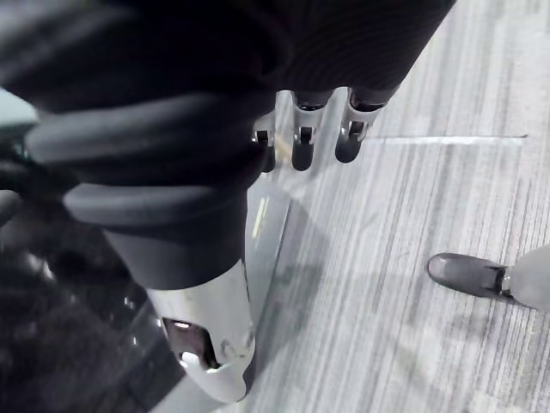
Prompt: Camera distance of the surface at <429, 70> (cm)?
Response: 61.9 centimeters.

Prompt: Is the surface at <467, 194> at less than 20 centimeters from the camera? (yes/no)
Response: No.

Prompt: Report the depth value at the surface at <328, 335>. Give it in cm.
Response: 60.5 centimeters.

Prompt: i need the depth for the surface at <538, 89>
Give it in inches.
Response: 19.6 inches.

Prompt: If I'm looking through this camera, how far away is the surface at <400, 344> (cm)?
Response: 53.0 centimeters.

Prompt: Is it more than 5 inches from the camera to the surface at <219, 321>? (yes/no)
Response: No.

